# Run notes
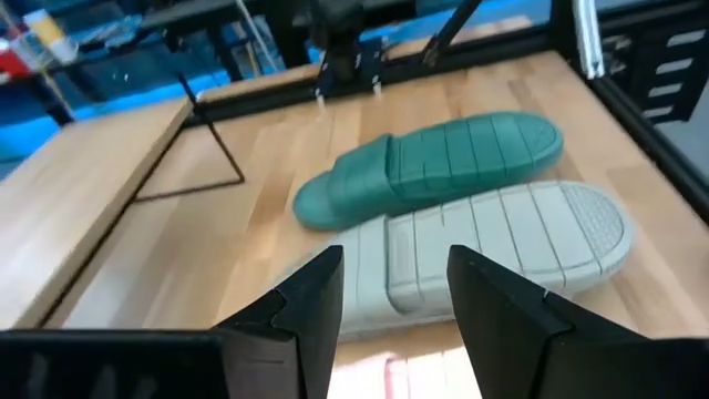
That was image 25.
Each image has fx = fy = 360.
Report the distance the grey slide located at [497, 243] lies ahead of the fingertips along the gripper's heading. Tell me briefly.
Still 16.3 cm.
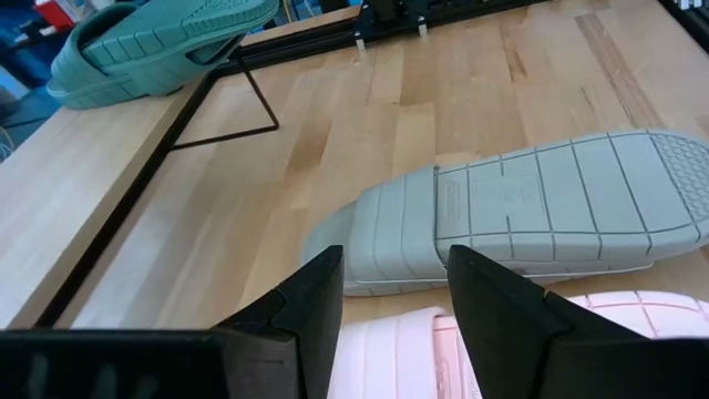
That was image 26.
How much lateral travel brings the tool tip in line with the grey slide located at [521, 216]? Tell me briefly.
Close to 10.5 cm to the right.
